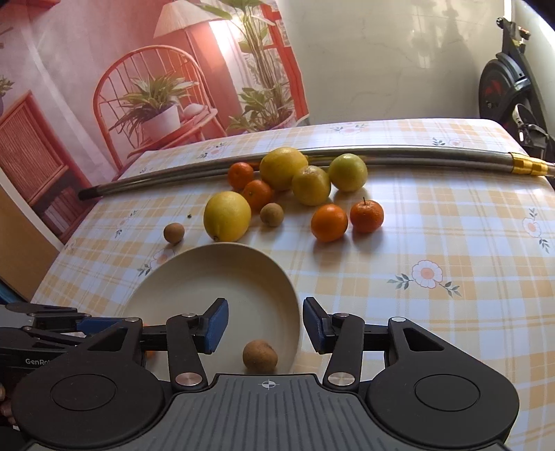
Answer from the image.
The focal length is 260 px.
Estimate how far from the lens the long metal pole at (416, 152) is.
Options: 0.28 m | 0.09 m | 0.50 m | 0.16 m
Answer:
0.28 m
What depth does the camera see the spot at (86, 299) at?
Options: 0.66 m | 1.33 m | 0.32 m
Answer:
0.32 m
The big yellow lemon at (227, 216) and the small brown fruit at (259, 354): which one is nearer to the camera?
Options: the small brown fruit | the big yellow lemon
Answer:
the small brown fruit
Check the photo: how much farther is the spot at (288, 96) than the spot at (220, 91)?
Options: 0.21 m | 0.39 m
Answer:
0.21 m
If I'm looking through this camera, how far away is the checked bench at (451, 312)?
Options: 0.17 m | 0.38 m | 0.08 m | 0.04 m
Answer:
0.17 m
